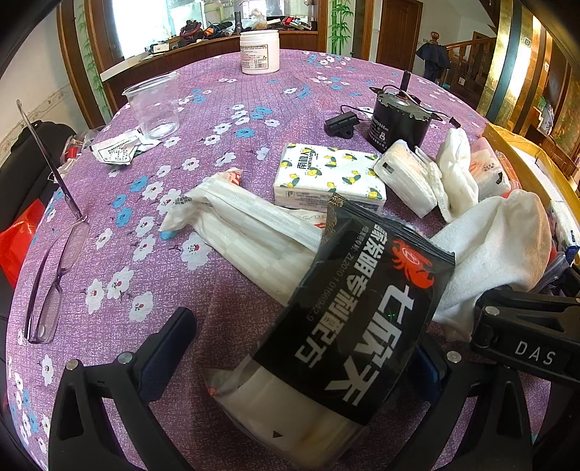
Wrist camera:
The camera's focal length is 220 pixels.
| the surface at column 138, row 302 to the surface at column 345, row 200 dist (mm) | 133 |
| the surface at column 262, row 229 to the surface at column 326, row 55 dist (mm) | 641 |
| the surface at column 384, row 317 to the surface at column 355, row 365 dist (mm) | 19 |
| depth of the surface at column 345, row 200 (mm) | 90 |
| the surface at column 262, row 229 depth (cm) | 10.9 |
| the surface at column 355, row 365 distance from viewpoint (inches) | 2.4 |
